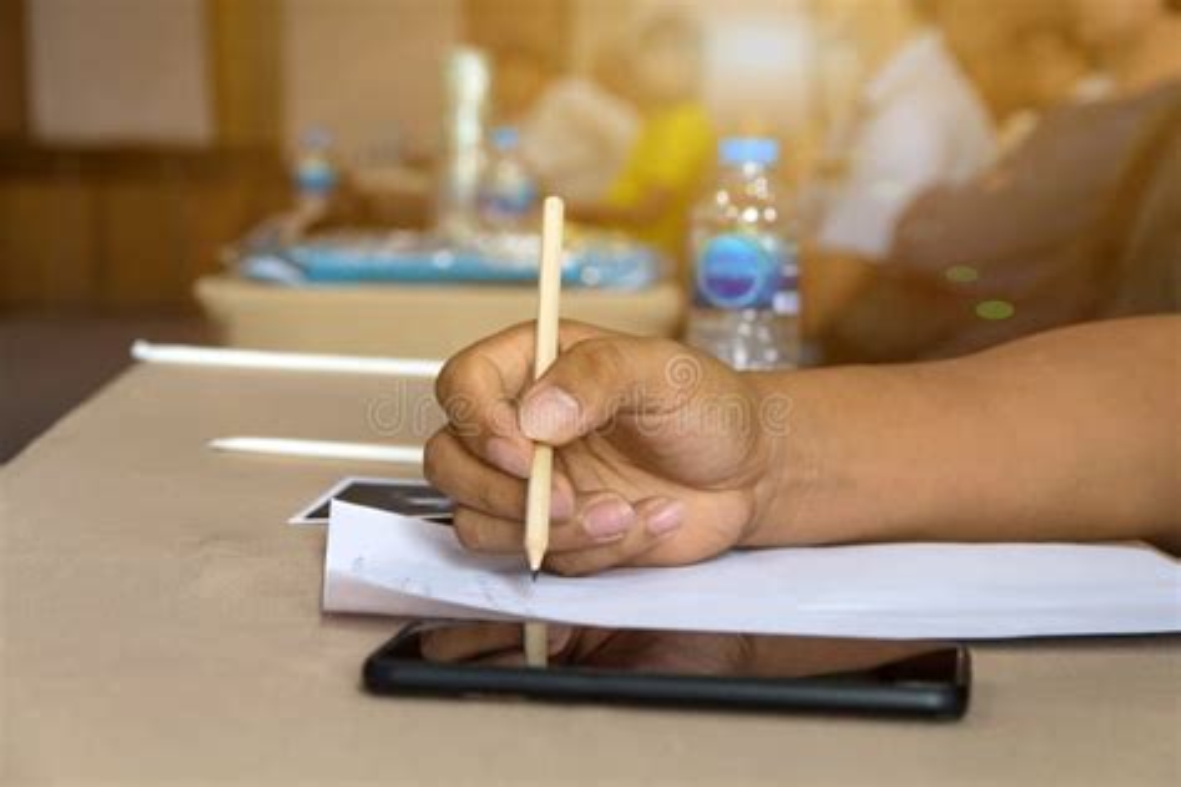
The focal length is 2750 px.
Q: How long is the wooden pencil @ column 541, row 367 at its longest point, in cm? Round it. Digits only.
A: 10
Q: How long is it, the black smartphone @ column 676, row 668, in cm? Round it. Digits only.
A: 15
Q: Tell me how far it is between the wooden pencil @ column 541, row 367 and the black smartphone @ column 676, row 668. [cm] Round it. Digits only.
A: 11
